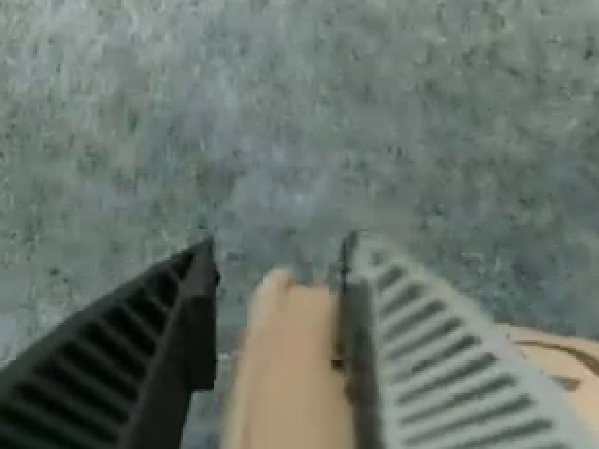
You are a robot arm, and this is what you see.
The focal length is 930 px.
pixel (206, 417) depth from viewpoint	16.7 cm
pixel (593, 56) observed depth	16.2 cm
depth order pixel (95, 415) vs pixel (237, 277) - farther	Pixel (237, 277)
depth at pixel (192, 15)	16.7 cm
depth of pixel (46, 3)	17.0 cm
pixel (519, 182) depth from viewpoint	16.2 cm
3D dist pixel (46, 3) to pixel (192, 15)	2.8 cm
